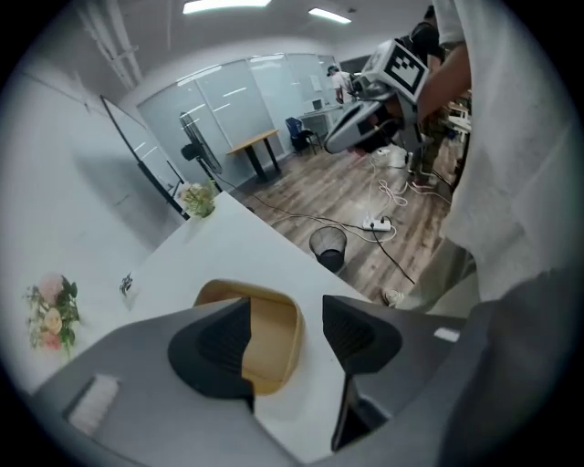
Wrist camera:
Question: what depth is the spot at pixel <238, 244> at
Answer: 31.5 centimetres or so.

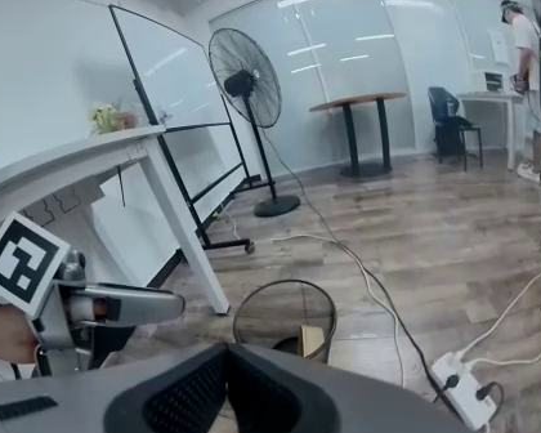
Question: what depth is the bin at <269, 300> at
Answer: 52.1 centimetres or so.

